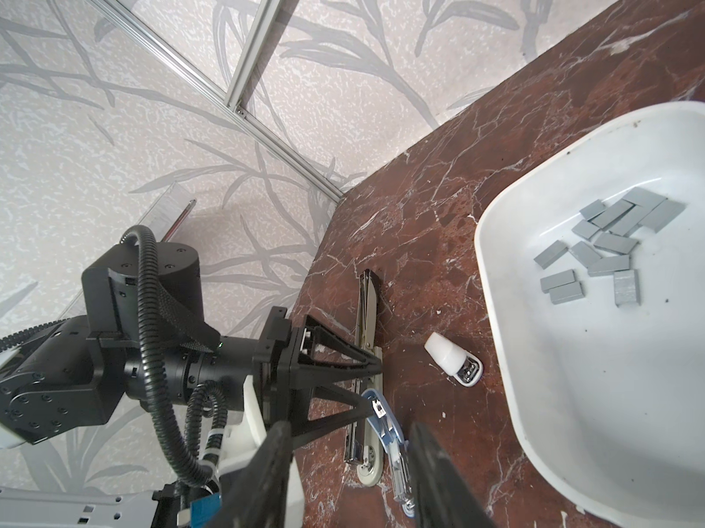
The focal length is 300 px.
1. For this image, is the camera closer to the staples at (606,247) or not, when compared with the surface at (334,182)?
Yes
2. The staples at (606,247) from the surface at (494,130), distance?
28.9 cm
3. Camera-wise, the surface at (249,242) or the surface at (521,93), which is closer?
The surface at (521,93)
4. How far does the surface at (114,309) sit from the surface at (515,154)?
47.2 cm
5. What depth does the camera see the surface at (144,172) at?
69.4 cm
